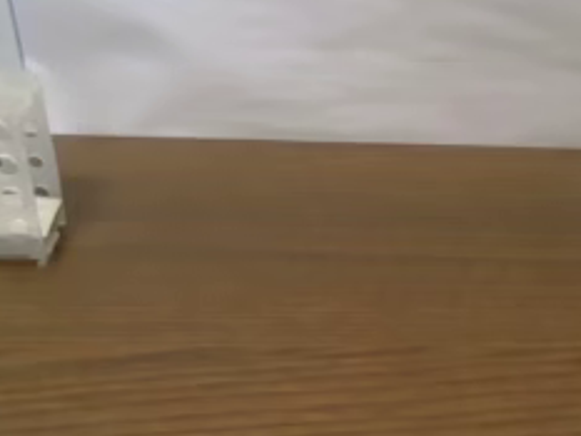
Prompt: in the picture how much farther away the spot at pixel (365, 18) is than the spot at pixel (425, 374)
Response: 20.9 cm

Prompt: the depth at the spot at pixel (3, 360)?
Response: 40.7 cm

Prompt: What's the depth of the spot at pixel (278, 123) in this frame?
Response: 63.6 cm

Prompt: What distance separates the spot at pixel (158, 88) from the camera?
Response: 62.8 cm

Prompt: how far away is the spot at pixel (233, 38) from the camera in this shot
Response: 60.7 cm

Prompt: How far does the spot at pixel (415, 350) lie from the point of view of this shot?
Response: 40.5 cm

Prompt: How far apart, point to point, are the spot at pixel (415, 350) and the spot at pixel (158, 88)?
Response: 31.5 cm

Prompt: Roughly how far is the spot at pixel (365, 18) from the spot at pixel (233, 38) in the actual scene?
Response: 9.5 cm

